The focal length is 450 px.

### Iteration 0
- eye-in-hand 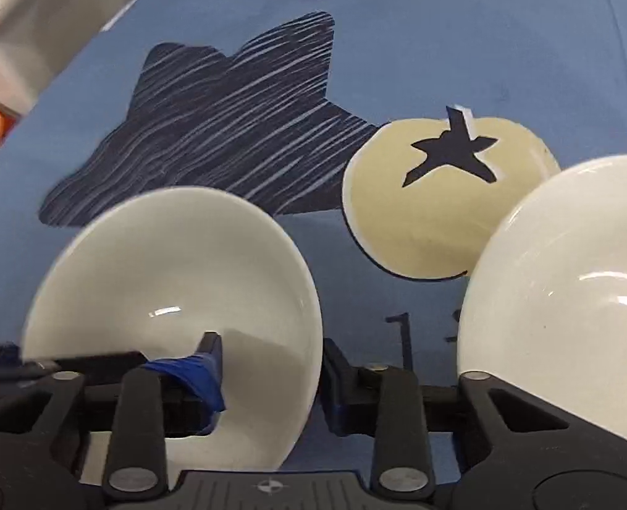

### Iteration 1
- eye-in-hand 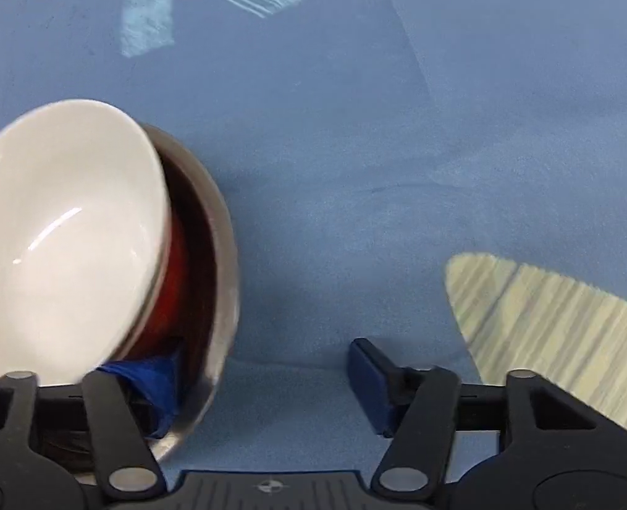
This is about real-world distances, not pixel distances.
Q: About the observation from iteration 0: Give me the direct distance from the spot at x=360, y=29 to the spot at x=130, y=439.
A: 279 mm.
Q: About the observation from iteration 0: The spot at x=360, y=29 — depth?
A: 273 mm.
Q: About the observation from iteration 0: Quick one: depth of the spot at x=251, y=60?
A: 274 mm.
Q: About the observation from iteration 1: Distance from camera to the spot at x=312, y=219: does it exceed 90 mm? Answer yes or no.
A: Yes.
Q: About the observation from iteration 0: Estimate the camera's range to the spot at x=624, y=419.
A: 135 mm.
